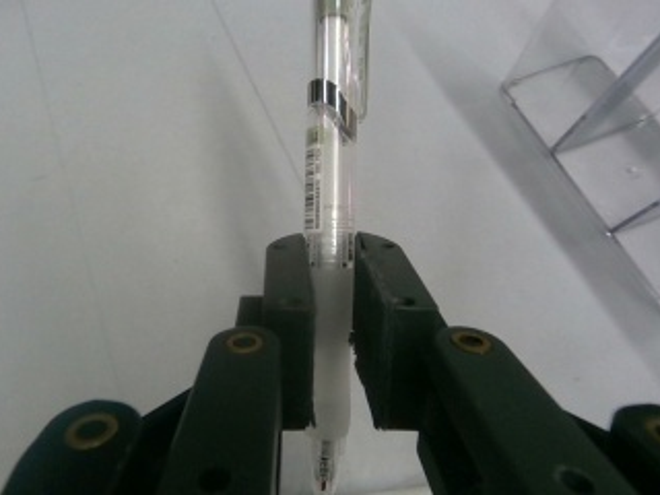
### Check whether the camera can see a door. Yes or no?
No.

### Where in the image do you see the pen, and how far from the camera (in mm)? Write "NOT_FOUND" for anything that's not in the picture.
column 328, row 155, 86 millimeters

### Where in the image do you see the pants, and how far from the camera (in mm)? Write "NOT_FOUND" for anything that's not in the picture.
NOT_FOUND

